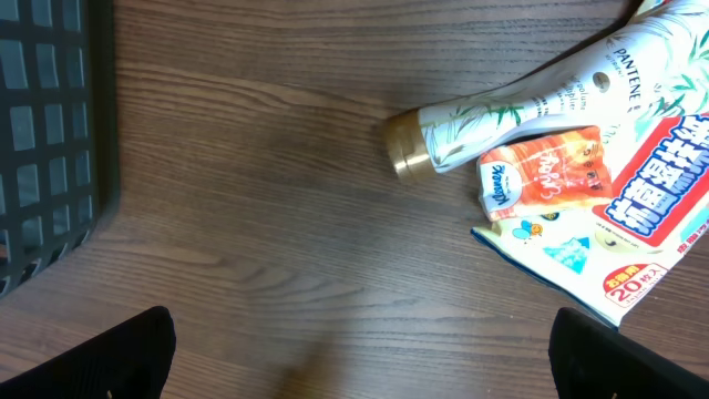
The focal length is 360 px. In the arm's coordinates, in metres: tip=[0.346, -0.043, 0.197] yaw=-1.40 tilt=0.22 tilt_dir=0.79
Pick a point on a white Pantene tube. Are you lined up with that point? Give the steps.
White Pantene tube: pixel (599, 89)
Where the gripper would land: (387, 173)
Offset right in the picture ≈ 0.120 m
Offset up in the picture ≈ 0.067 m
Picture right, in the arm's axes = (cos(yaw), sin(yaw)) = (cos(-1.40), sin(-1.40)) = (0.170, -0.985)
Picture up, in the arm's axes = (-sin(yaw), cos(yaw)) = (0.985, 0.170)
Move = offset right · picture right + offset up · picture up = 0.120 · (0.170, -0.985) + 0.067 · (0.985, 0.170) = (0.086, -0.107) m
Target = tip + move = (0.346, -0.043) + (0.086, -0.107) = (0.432, -0.150) m
Length of the move = √(0.086² + (-0.107)²) = 0.137 m
Lined up (within 0.02 m)? 0.137 ≥ 0.02, so no
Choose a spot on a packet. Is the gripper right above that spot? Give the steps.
Packet: pixel (545, 176)
Where the gripper would land: (387, 173)
Offset right in the picture ≈ 0.104 m
Offset up in the picture ≈ 0.011 m
Picture right, in the arm's axes = (cos(yaw), sin(yaw)) = (cos(-1.40), sin(-1.40)) = (0.170, -0.985)
Picture up, in the arm's axes = (-sin(yaw), cos(yaw)) = (0.985, 0.170)
Move = offset right · picture right + offset up · picture up = 0.104 · (0.170, -0.985) + 0.011 · (0.985, 0.170) = (0.029, -0.101) m
Target = tip + move = (0.346, -0.043) + (0.029, -0.101) = (0.375, -0.144) m
Length of the move = √(0.029² + (-0.101)²) = 0.105 m
Lined up (within 0.02 m)? 0.105 ≥ 0.02, so no
